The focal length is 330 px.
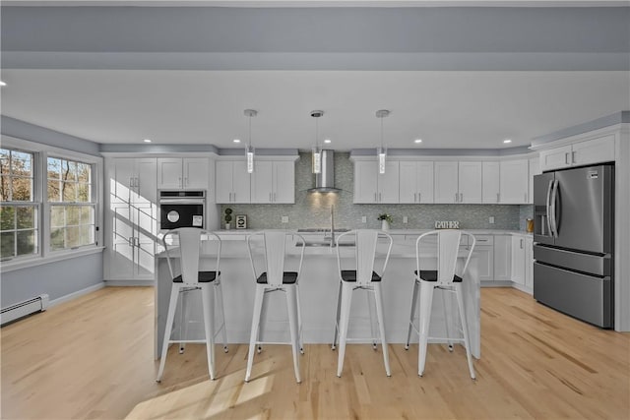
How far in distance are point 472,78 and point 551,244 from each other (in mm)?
2764

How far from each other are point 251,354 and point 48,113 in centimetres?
347

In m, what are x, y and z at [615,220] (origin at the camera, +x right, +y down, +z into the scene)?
(3.28, 0.12, 3.60)

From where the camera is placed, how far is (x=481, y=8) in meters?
1.88

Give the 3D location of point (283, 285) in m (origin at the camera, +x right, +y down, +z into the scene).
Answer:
(-0.24, 0.58, 2.52)

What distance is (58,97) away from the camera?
3119 mm

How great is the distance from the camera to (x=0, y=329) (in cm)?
350

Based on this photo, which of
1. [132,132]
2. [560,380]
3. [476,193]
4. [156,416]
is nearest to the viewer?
[156,416]

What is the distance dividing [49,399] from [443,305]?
3124 millimetres

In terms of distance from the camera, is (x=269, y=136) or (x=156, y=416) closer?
(x=156, y=416)

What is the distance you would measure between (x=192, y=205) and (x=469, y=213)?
4.85m

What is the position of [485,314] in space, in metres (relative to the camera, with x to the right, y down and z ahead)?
(2.10, 1.28, 4.05)

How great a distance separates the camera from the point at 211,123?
159 inches

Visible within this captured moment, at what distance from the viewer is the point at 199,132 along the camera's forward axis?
177 inches

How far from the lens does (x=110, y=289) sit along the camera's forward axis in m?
5.22

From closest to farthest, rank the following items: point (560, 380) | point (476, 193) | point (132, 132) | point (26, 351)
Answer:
1. point (560, 380)
2. point (26, 351)
3. point (132, 132)
4. point (476, 193)

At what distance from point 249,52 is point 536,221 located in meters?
4.40

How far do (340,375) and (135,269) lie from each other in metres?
4.25

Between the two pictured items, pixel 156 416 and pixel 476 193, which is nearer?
pixel 156 416

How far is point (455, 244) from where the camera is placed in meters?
2.54

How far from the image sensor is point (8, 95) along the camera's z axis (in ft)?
10.1

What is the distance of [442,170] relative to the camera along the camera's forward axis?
5.72 meters

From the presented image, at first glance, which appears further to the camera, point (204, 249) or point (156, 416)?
point (204, 249)
